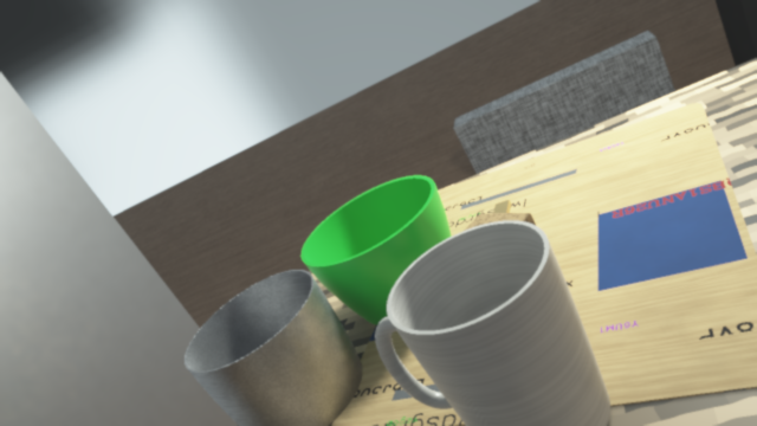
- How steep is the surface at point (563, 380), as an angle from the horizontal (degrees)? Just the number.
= 86
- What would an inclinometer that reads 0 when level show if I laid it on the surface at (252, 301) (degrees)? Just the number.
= 89
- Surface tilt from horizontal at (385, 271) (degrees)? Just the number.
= 81
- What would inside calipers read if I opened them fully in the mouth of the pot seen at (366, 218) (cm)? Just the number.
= 13.0
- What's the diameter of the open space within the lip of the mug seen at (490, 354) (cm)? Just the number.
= 9.0
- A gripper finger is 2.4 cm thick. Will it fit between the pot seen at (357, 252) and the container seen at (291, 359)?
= No
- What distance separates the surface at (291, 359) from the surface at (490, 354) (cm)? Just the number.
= 18.9
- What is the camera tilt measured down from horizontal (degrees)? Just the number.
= 20
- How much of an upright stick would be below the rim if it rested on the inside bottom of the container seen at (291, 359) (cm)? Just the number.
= 8.6
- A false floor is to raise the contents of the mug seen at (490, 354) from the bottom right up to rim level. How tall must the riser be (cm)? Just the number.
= 10.2
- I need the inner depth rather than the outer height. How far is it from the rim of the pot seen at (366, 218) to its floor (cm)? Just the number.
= 7.9
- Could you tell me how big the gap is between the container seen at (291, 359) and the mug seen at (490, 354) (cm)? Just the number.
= 8.7
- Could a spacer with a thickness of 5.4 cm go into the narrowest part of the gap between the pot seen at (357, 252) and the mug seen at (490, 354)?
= Yes
